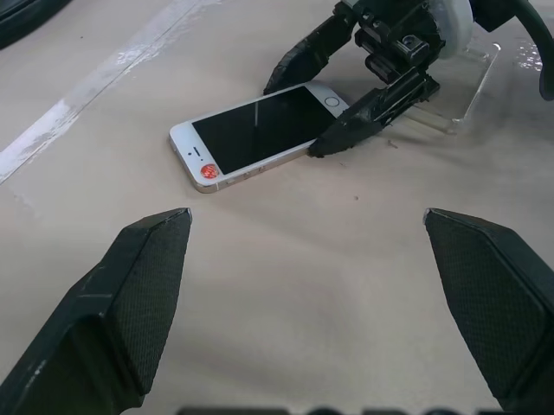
Query: How far from the camera would you say the spot at (x=478, y=121) is in inches? Format: JSON
Result: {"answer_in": 9.2}
Query: How much is the distance from the spot at (x=366, y=346) to the spot at (x=460, y=171) in inches? Format: JSON
Result: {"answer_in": 5.0}
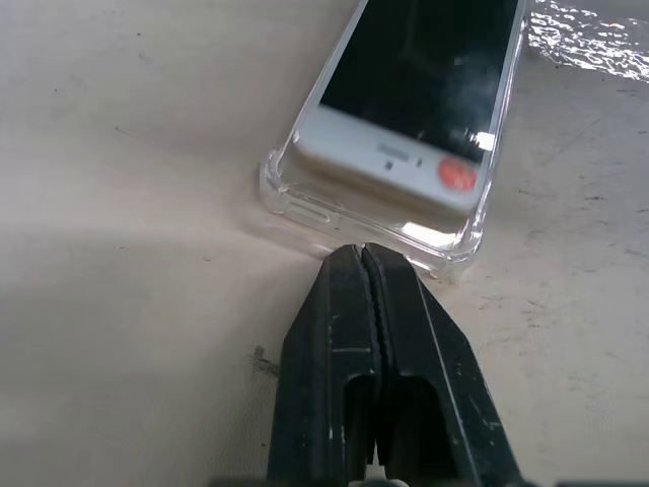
Query: How far from the camera would you say the spot at (x=125, y=379) is in inches? Format: JSON
Result: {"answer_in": 3.3}
Query: How much is the distance from the spot at (x=166, y=182) to the spot at (x=598, y=365) in inches? Format: JSON
Result: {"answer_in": 4.7}
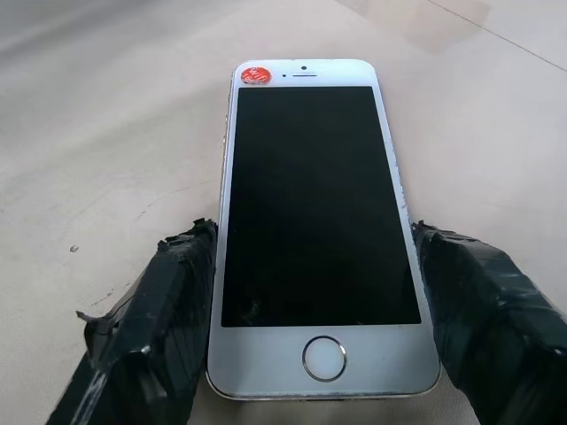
Query: How far from the camera would you say the white smartphone at (x=314, y=204) is in inches? Format: JSON
Result: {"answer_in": 4.2}
Query: How much is the distance from the spot at (x=203, y=388) to the white smartphone at (x=314, y=204) in inches? Format: JSON
Result: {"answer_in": 2.3}
